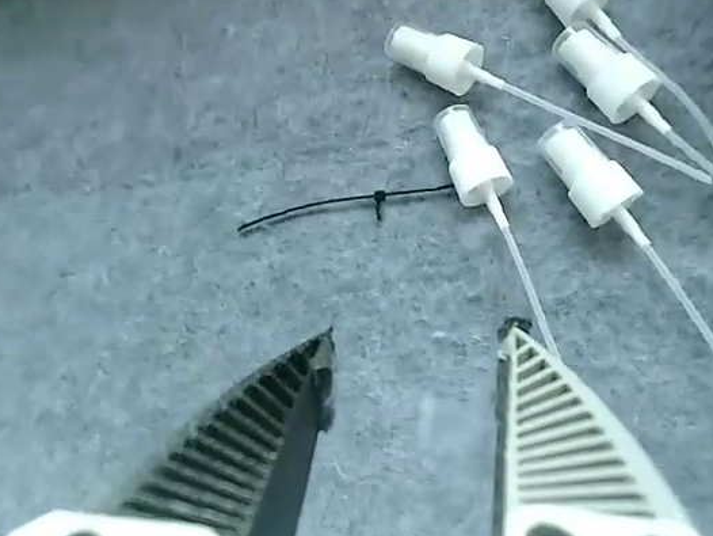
<question>If I'm looking through this camera, how far away is the grey carpet located at 119,94?</question>
<answer>roughly 0.340m</answer>
<question>If I'm looking through this camera, how far away is pixel 480,470?</question>
<answer>roughly 0.252m</answer>
<question>If I'm looking through this camera, how far away is pixel 229,122?</question>
<answer>roughly 0.312m</answer>
<question>If I'm looking through this camera, how far away is pixel 240,471?</question>
<answer>roughly 0.094m</answer>
<question>If I'm looking through this camera, how far away is pixel 365,48?</question>
<answer>roughly 0.290m</answer>
<question>If I'm looking through this camera, how far away is pixel 49,406?</question>
<answer>roughly 0.331m</answer>
<question>Which is more close to camera, pixel 132,266 or pixel 583,196?</question>
<answer>pixel 583,196</answer>
